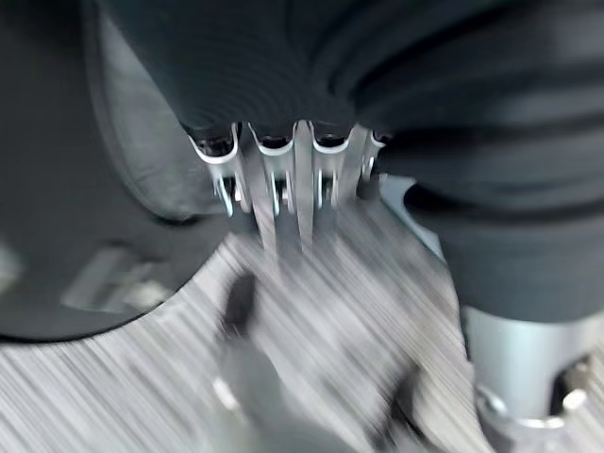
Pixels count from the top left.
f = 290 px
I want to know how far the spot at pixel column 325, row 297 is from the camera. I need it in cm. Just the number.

61.8

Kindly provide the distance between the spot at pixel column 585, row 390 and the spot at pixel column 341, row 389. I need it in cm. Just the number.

59.3

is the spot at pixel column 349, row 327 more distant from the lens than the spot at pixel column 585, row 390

yes

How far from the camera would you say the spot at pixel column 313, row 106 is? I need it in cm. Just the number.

7.2

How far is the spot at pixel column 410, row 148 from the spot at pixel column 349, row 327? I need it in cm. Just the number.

59.2

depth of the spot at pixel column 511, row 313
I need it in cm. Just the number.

6.7

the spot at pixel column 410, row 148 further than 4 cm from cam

yes

